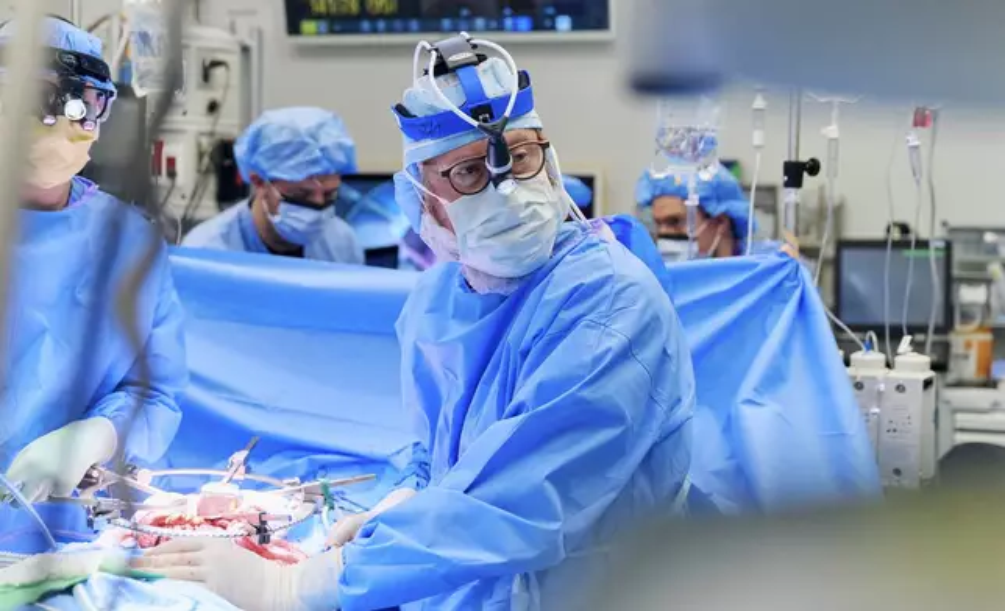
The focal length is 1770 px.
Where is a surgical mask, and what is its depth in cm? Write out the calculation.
Pixel: (504, 228)
Endpoints: (423, 236), (561, 222)
Size in pixels = √((561 − 423)² + (236 − 222)²) = 139 px
Actual size ≈ 20.6 cm
Depth = focal length × actual size ÷ size in pixels = 1770 × 20.6 ÷ 139 = 262.3 cm
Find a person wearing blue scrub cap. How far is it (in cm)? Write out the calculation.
Pixel: (289, 190)
Endpoints: (259, 251), (325, 111)
Size in pixels = √((325 − 259)² + (251 − 111)²) = 155 px
Actual size ≈ 40.1 cm
Depth = focal length × actual size ÷ size in pixels = 1770 × 40.1 ÷ 155 = 457.9 cm
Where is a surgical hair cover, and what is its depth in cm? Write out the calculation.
Pixel: (454, 94)
Endpoints: (403, 134), (512, 83)
Size in pixels = √((512 − 403)² + (134 − 83)²) = 120 px
Actual size ≈ 17.9 cm
Depth = focal length × actual size ÷ size in pixels = 1770 × 17.9 ÷ 120 = 264.0 cm
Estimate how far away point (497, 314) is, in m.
2.691
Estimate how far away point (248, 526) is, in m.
2.757
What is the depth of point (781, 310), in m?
3.664
